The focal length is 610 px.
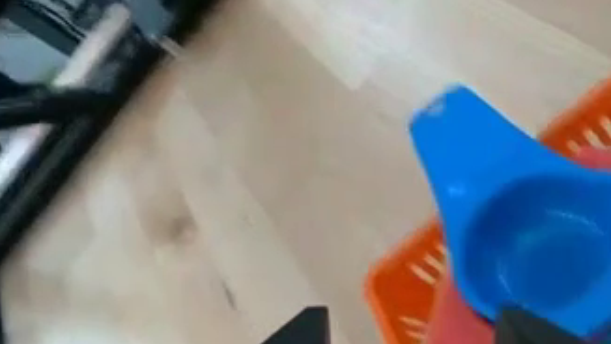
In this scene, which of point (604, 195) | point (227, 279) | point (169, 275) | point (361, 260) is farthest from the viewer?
point (169, 275)

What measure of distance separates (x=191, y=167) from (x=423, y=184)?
22.2 cm

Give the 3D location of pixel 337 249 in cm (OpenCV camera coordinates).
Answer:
(1.8, 4.4, 34.2)

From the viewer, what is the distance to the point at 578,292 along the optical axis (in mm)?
165

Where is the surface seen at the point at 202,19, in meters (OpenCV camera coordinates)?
(-0.092, -0.137, 0.583)

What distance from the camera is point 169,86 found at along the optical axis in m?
0.571

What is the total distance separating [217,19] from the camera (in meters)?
0.564

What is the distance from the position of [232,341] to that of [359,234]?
0.104m

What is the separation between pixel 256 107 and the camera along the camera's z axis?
461 mm

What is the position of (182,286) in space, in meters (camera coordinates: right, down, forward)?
(-0.084, 0.080, 0.422)

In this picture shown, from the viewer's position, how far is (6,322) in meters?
0.582

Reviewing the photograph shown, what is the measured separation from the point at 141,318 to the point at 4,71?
1745mm

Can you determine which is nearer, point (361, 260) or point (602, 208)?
point (602, 208)

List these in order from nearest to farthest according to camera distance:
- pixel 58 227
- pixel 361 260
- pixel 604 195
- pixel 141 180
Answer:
pixel 604 195, pixel 361 260, pixel 141 180, pixel 58 227

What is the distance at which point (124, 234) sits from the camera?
1.662ft

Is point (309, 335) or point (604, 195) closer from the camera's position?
point (309, 335)

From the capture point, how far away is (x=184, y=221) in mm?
457

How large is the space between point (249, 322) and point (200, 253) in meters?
0.082

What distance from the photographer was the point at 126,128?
59.2cm

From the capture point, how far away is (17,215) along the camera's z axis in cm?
62.6

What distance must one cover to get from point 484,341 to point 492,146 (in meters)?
0.071

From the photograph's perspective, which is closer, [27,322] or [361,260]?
[361,260]

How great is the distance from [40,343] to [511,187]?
0.461 m
